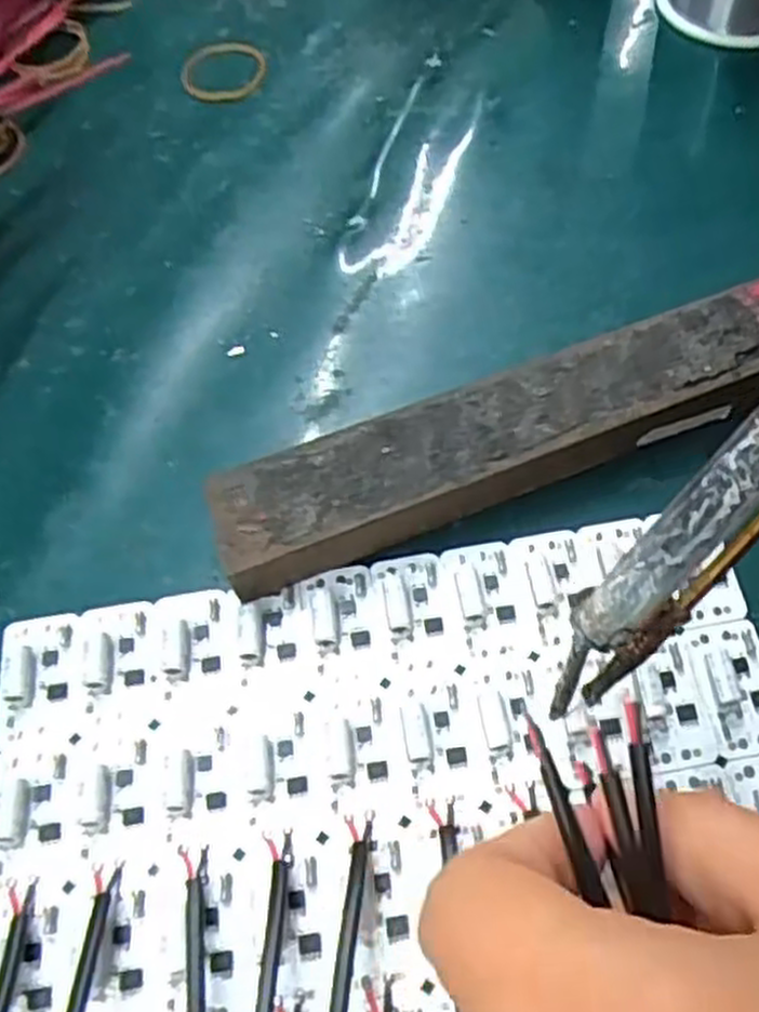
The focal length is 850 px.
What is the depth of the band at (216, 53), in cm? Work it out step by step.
Endpoints: (180, 73), (266, 72)
Real size ~ 3.5 cm
Size in pixels = sqrt((266 - 180)**2 + (73 - 72)**2) = 86 px
Depth = focal length * real size / size in pixels = 850 * 3.5 / 86 = 34.6 cm
